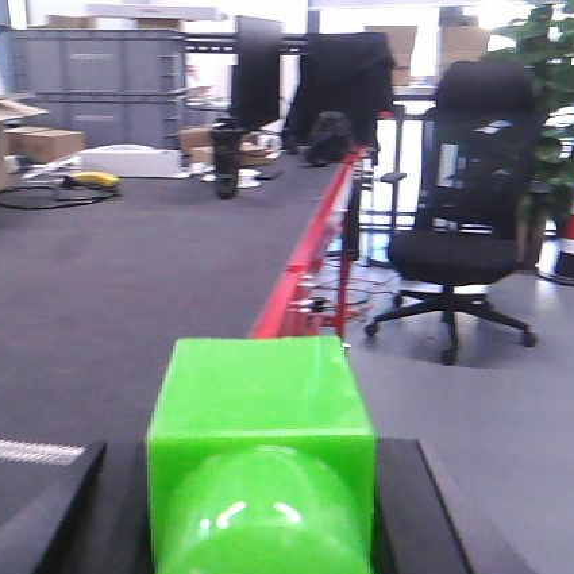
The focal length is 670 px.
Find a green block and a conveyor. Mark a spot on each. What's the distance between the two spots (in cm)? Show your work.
Green block: at (258, 390), depth: about 10.3 cm
Conveyor: at (34, 296), depth: about 107.8 cm
Difference across the image: about 34.8 cm
Depth difference = 107.8 - 10.3 = 97.5 cm
Straight-line distance = sqrt(difference across the image^2 + depth difference^2) = sqrt(34.8^2 + 97.5^2) = 103.5 cm
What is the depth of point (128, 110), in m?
2.290
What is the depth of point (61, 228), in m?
1.476
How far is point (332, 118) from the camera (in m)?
2.203
